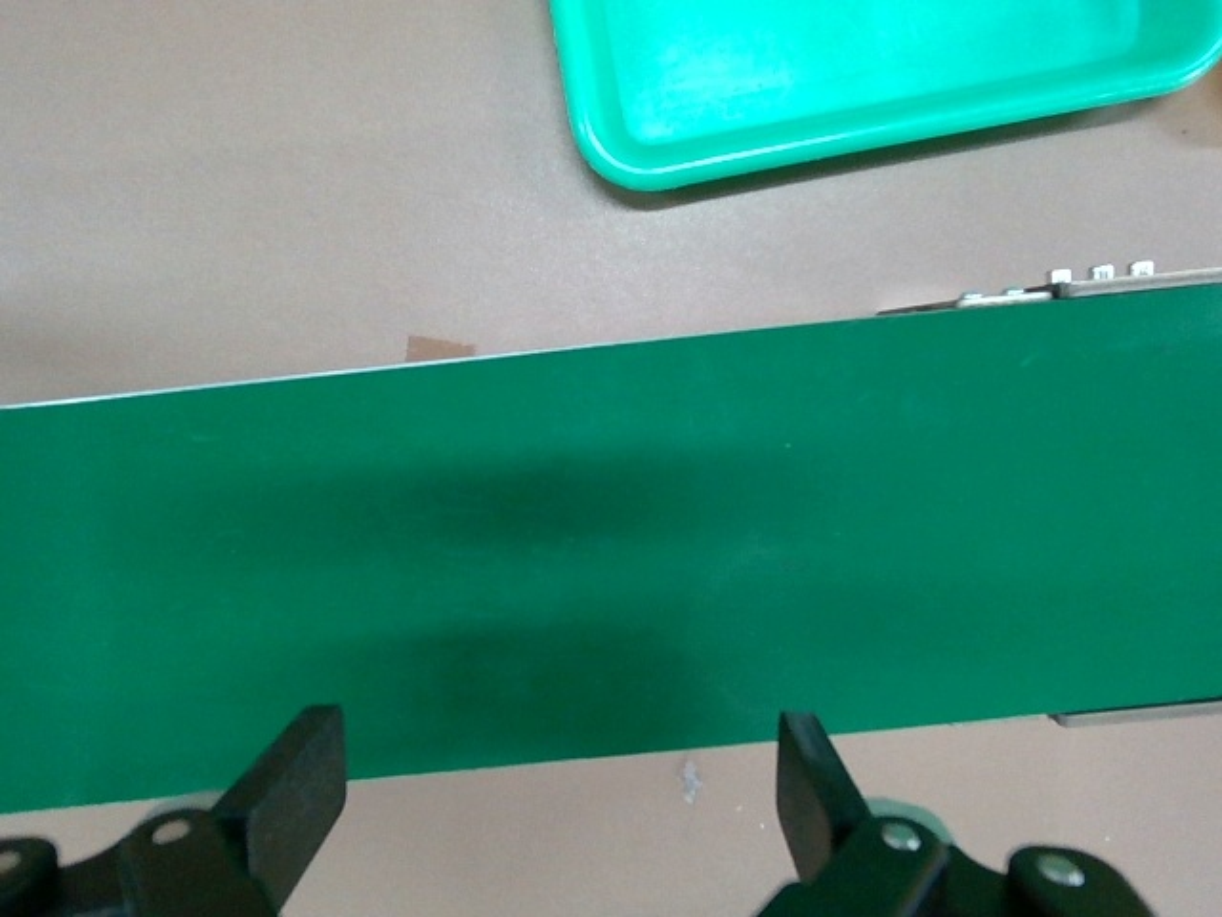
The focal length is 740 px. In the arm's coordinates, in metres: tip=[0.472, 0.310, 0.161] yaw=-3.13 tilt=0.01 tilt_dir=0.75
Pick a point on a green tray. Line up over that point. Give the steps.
Green tray: at (690, 90)
Where the gripper would land: (585, 599)
Offset right in the image ~ 0.042 m
Offset up in the image ~ 0.192 m
Image right, in the arm's axes = (cos(yaw), sin(yaw)) = (cos(-3.13), sin(-3.13)) = (-1.000, -0.012)
Image up, in the arm's axes = (-sin(yaw), cos(yaw)) = (0.012, -1.000)
Move = offset right * image right + offset up * image up = 0.042 * (-1.000, -0.012) + 0.192 * (0.012, -1.000) = (-0.040, -0.193) m
Goal = tip + move = (0.472, 0.310) + (-0.040, -0.193) = (0.432, 0.117) m
Distance to move = sqrt((-0.040)**2 + (-0.193)**2) = 0.197 m
Lined up before moving (within 0.02 m)? 0.197 >= 0.02, so no
